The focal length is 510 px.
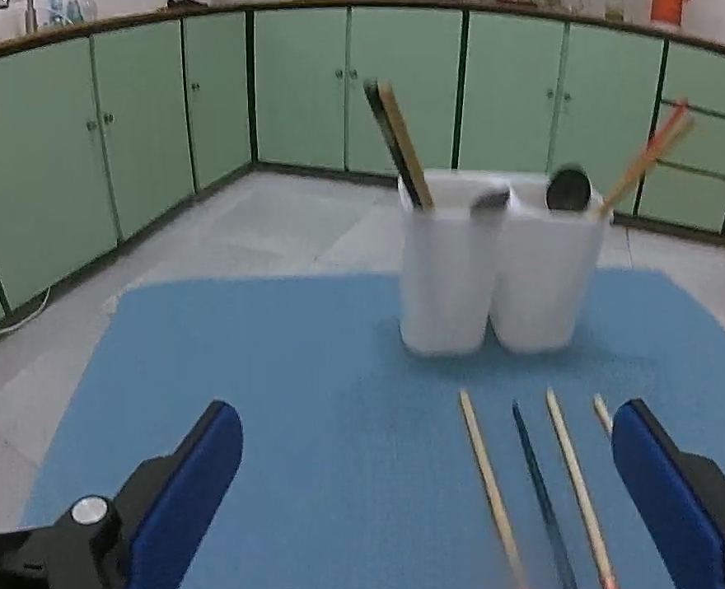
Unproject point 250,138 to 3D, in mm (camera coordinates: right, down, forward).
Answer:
(-530, -711, 2235)

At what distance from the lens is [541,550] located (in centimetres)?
24.1

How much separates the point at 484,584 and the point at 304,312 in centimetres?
27.8

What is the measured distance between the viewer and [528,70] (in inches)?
64.36

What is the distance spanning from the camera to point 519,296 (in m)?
0.365

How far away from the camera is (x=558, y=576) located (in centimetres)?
22.5

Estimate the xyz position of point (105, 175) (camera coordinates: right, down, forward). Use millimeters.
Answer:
(-837, -367, 1452)

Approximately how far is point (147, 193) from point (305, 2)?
0.996 meters

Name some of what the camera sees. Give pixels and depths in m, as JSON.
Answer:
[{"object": "wooden chopstick", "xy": [395, 143], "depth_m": 0.278}, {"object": "white two-compartment holder", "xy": [490, 279], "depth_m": 0.354}, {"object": "blue mat", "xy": [301, 362], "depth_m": 0.387}, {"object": "black spoon", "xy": [568, 189], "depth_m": 0.368}]

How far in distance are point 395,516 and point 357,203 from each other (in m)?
1.766

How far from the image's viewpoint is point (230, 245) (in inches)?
65.97

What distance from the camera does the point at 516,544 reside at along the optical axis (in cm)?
24.6

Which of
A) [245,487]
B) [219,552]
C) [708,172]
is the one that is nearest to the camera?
[219,552]

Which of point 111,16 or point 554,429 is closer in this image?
point 554,429

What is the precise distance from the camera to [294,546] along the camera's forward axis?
0.252 meters

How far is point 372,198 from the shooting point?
2.004 metres

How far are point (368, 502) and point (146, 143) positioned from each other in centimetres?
165.3

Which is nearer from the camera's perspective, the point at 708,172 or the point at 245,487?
the point at 245,487
